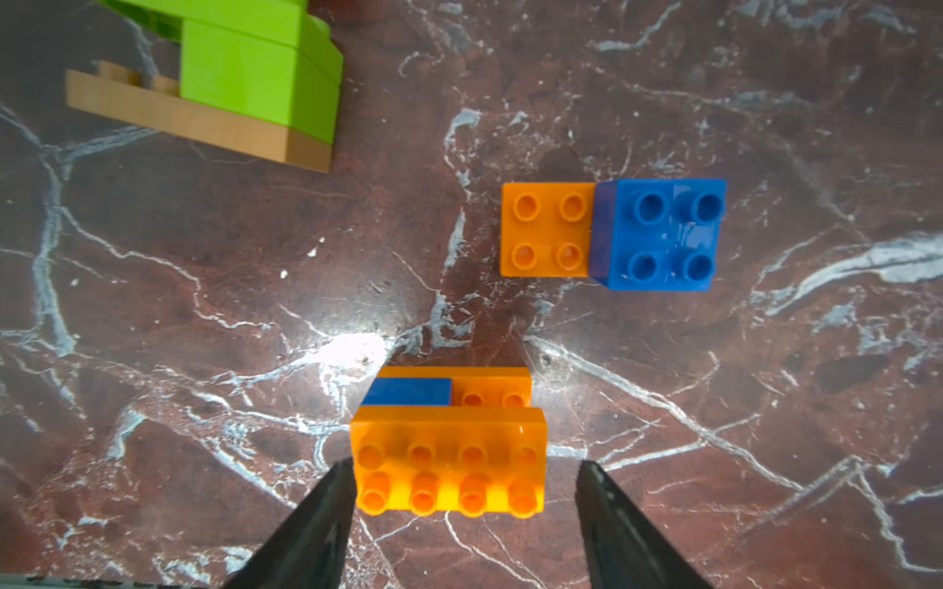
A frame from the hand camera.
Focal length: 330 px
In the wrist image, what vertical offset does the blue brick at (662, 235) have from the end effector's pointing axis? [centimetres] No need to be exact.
Aligning the fingers with the blue brick at (662, 235), as seen in the wrist camera, takes a vertical move of 6 centimeters up.
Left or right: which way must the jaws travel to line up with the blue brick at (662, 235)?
Measured against the claw, the blue brick at (662, 235) lies right.
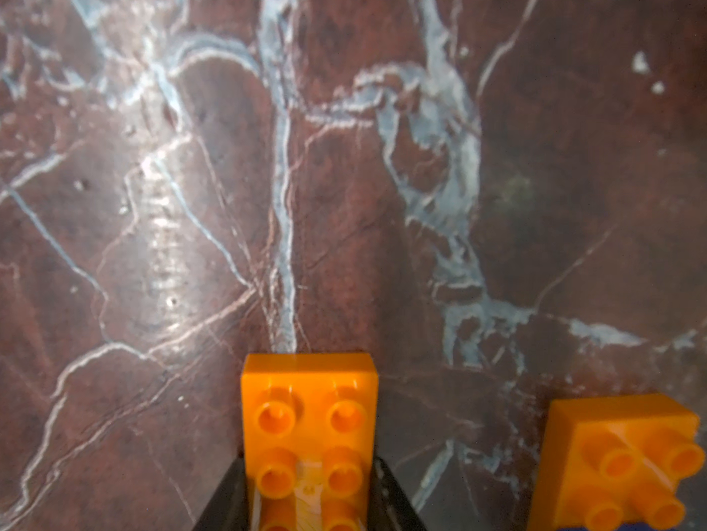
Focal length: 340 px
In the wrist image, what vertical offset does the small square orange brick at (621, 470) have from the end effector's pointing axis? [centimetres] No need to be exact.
Aligning the fingers with the small square orange brick at (621, 470), as seen in the wrist camera, takes a vertical move of 1 centimeter up.
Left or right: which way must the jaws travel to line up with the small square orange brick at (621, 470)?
Measured against the claw, the small square orange brick at (621, 470) lies right.
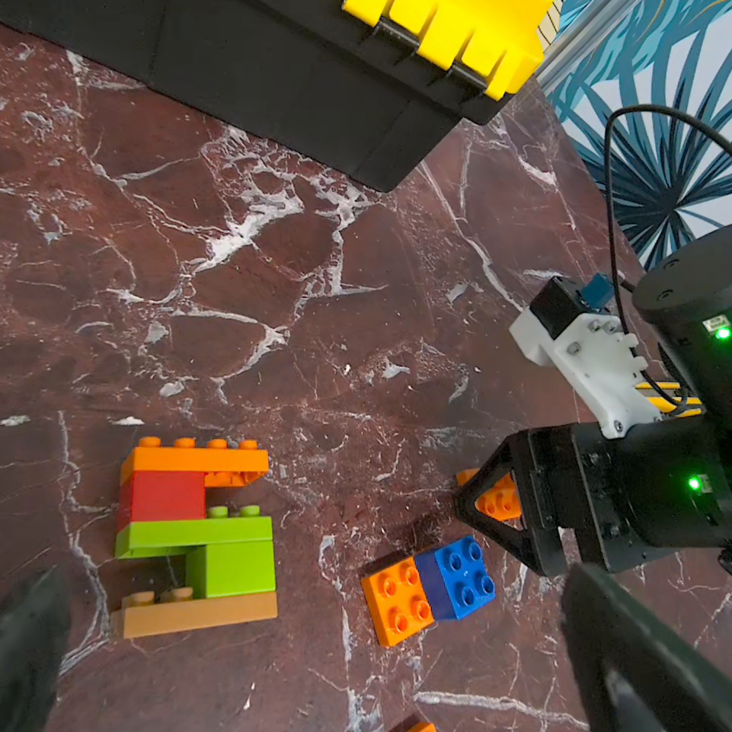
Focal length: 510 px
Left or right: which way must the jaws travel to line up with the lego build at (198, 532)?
Measured against the claw, the lego build at (198, 532) lies left.
